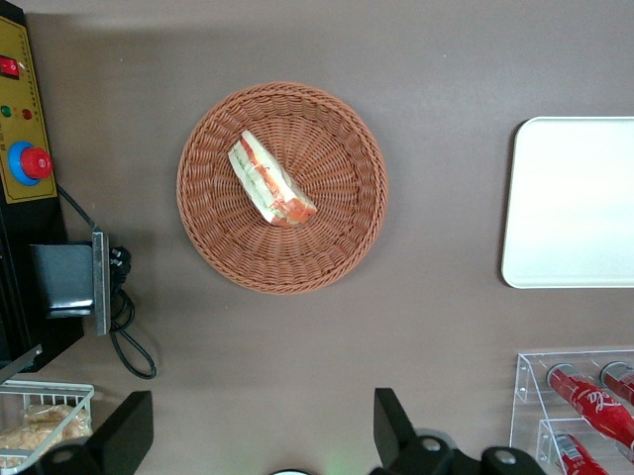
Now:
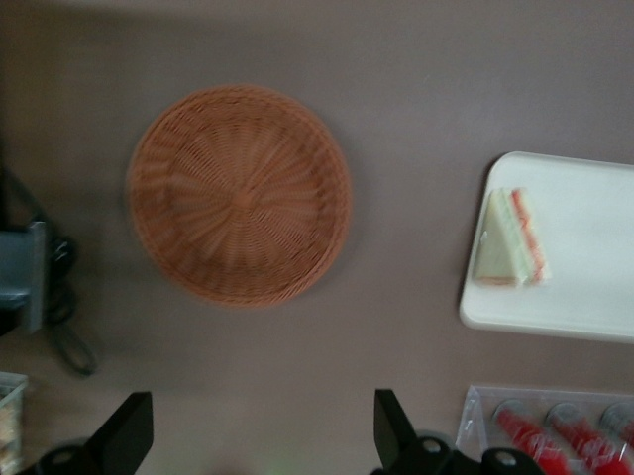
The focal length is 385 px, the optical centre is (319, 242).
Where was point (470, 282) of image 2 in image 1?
[508, 249]
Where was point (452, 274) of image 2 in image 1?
[489, 243]
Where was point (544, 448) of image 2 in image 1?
[603, 404]
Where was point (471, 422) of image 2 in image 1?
[523, 390]
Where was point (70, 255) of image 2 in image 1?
[125, 264]
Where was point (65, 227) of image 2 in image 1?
[118, 237]
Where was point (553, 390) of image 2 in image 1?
[603, 349]
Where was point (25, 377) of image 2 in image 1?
[91, 386]
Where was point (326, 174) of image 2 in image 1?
[359, 158]
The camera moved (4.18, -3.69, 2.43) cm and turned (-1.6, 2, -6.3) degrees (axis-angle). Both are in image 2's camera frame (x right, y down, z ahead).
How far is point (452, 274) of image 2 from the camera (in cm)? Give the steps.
Same point in image 1: (489, 243)
Lens distortion: small
Corrected for the turn = (489, 243) rotated by (1.6, -2, 6.3) degrees = (473, 250)
Parallax in y = 250 − 274 = -24 px
Pixels from centre = 250 − 242 = 8 px
Depth = (focal length × move down − pixels from centre × move ahead) / parallax = (385 × (-3.69) − 8 × 2.43) / (-24) = (-1420.65 − 19.44) / (-24) = -1440.09 / (-24) = 60.0 cm
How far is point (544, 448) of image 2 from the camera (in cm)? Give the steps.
Same point in image 1: (603, 404)
Lens distortion: small
Corrected for the turn = (603, 404) rotated by (1.6, -2, 6.3) degrees = (562, 416)
Parallax in y = 416 − 448 = -32 px
Pixels from centre = 416 − 242 = 174 px
Depth = (focal length × move down − pixels from centre × move ahead) / parallax = (385 × (-3.69) − 174 × 2.43) / (-32) = (-1420.65 − 422.82) / (-32) = -1843.47 / (-32) = 57.6 cm
